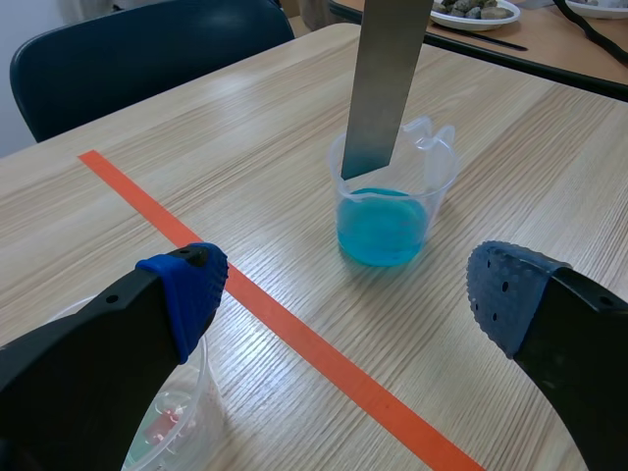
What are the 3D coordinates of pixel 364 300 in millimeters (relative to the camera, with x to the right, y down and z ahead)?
(36, 44, 295)

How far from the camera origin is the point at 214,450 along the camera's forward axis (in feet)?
0.73

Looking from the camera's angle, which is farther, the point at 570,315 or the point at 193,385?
the point at 193,385

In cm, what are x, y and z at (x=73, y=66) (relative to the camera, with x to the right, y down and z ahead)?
(-31.2, -22.8, 48.9)

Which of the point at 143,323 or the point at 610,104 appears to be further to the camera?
the point at 610,104

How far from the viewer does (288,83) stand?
545 millimetres

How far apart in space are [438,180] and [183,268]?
243mm

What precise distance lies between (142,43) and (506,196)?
0.52 metres

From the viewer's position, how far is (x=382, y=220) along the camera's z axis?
0.901 feet

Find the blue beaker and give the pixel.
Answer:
(388,210)

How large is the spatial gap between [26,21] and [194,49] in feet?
4.28

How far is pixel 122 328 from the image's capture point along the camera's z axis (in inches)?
3.15

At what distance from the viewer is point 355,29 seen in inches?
26.86

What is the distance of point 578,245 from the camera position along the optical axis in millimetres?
330

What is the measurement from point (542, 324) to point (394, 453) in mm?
167

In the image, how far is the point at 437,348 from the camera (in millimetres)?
267

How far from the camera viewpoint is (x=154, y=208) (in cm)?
36.7

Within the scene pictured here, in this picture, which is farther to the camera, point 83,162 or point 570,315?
point 83,162
